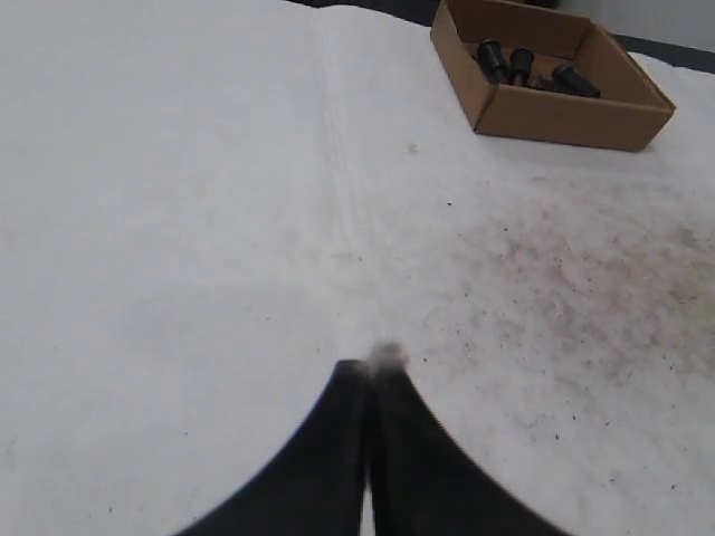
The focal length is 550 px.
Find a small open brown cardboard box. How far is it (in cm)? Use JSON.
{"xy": [558, 117], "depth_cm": 40.7}
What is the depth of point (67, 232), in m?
0.259
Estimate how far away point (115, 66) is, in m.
0.357
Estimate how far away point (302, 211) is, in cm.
30.7
